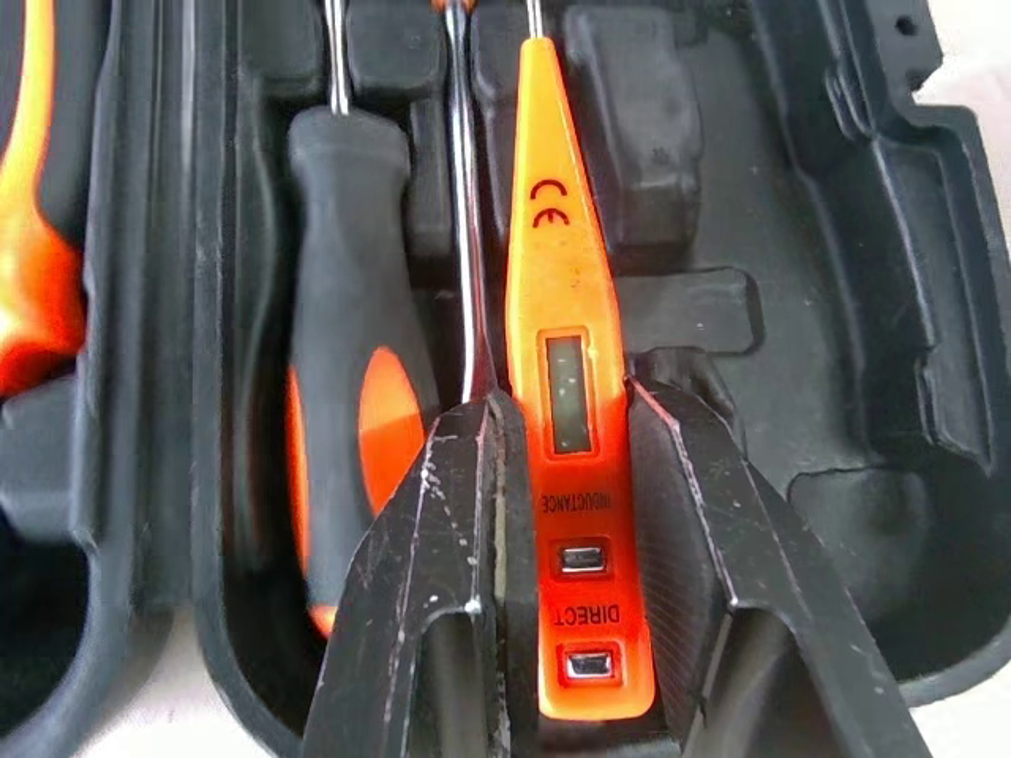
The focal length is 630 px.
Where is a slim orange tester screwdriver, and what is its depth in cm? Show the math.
Location: (566, 381)
Edge pixels: (510, 365), (621, 355)
Size in the image = √((621 − 510)² + (365 − 355)²) = 111 px
True size ≈ 1.7 cm
Depth = focal length × true size / size in the image = 630 × 1.7 / 111 = 9.6 cm
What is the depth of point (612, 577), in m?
0.09
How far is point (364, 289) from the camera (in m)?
0.10
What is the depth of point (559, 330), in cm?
9.6
